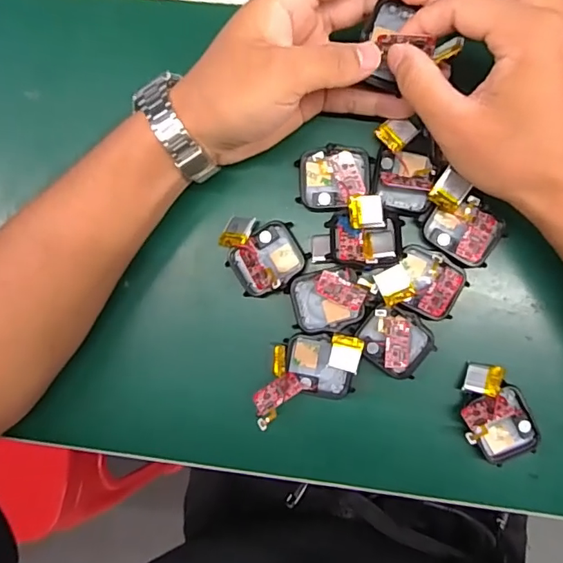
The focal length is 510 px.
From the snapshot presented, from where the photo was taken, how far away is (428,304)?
1.008 feet

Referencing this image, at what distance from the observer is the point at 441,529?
42.2cm

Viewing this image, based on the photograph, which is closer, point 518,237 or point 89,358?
point 518,237

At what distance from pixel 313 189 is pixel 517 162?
0.123 metres

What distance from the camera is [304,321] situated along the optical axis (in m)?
0.317

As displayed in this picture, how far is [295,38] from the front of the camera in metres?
0.271

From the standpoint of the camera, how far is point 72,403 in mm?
334

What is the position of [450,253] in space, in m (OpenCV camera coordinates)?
(0.104, -0.017, 0.307)

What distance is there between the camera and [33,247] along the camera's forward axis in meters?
0.281

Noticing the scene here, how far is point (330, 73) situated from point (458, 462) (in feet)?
0.792

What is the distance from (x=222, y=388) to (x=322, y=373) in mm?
67

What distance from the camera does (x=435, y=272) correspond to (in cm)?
31.1

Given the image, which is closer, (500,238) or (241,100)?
(241,100)

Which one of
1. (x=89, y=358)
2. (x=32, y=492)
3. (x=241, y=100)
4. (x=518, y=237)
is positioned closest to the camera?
(x=241, y=100)

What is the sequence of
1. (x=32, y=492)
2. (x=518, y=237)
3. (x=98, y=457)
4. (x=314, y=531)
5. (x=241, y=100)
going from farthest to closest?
(x=98, y=457), (x=32, y=492), (x=314, y=531), (x=518, y=237), (x=241, y=100)

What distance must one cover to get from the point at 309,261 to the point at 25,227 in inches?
6.24

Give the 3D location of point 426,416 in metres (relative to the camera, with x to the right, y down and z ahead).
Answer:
(0.093, 0.087, 0.318)

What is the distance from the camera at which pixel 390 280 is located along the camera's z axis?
307 millimetres

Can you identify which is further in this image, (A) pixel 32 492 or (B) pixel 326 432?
(A) pixel 32 492

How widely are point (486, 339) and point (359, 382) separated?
85mm

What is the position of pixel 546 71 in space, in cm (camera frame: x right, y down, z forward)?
(12.0, -9.5, 22.8)

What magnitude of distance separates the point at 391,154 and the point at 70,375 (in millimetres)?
248

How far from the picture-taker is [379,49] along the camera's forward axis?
0.275 m
